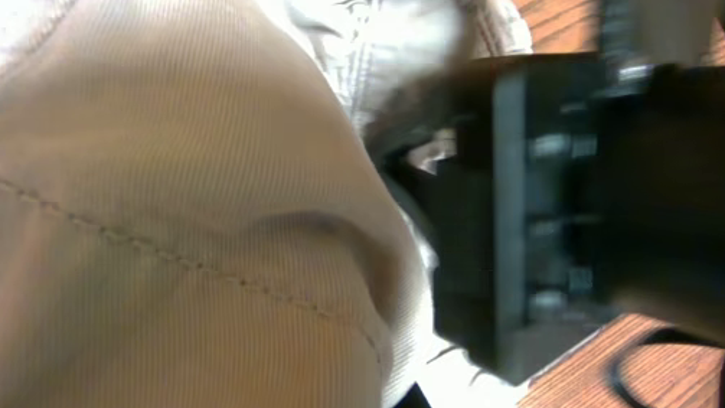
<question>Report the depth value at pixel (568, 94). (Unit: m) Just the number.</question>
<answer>0.090</answer>
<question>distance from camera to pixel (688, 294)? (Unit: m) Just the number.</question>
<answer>0.083</answer>
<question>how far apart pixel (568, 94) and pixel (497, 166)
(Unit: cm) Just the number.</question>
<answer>2.3</answer>
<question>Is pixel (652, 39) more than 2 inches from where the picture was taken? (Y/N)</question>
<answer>Y</answer>
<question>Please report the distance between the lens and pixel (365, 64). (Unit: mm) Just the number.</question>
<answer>195</answer>
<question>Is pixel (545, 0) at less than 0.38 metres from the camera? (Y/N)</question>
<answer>Y</answer>
